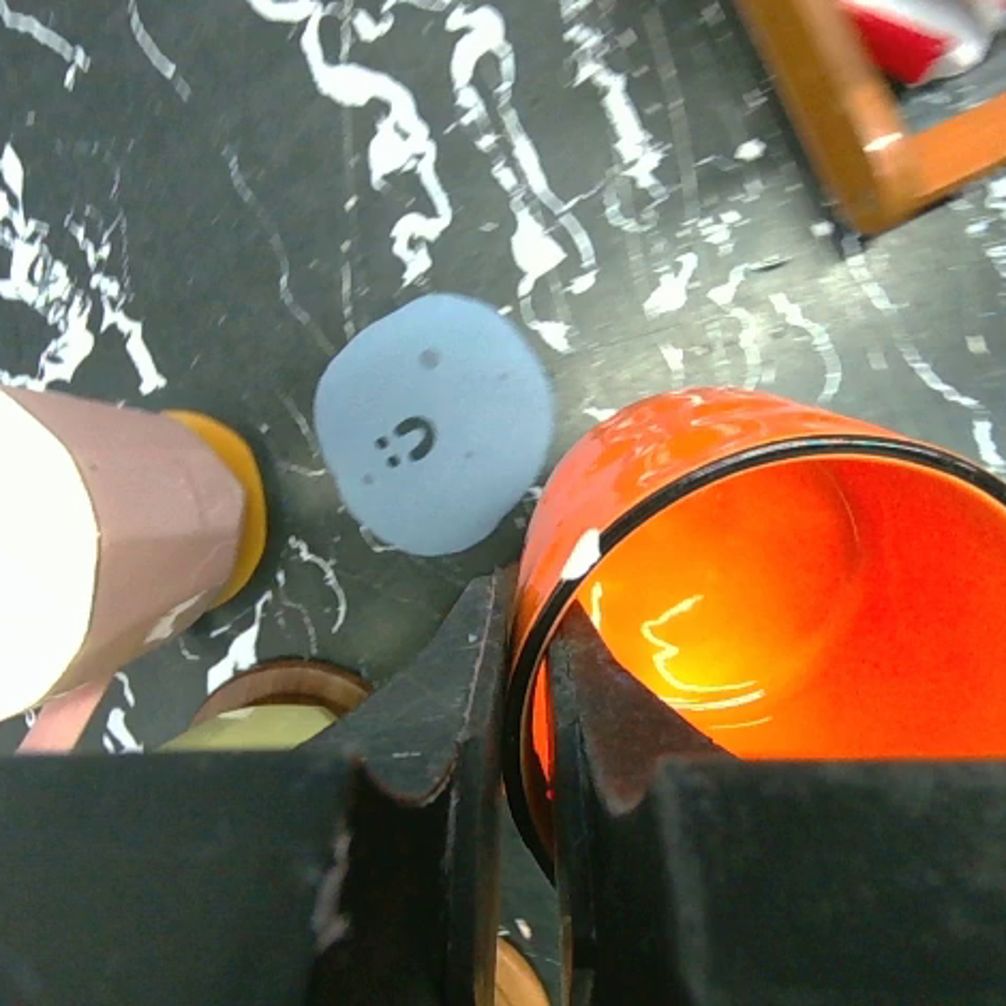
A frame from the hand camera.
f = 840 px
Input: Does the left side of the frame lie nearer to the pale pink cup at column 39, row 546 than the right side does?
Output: yes
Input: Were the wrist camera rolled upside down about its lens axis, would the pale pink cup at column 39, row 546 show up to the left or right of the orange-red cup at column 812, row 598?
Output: right
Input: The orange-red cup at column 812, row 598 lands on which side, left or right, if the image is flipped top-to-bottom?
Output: right
